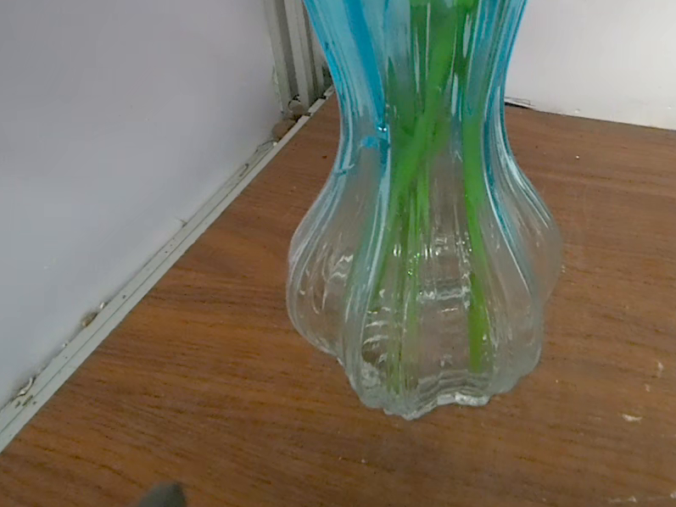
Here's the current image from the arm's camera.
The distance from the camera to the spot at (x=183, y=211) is 44 centimeters.
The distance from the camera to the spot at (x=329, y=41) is 17 centimeters.
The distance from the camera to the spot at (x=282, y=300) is 31 centimeters.
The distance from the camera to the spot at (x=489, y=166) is 19 centimeters.
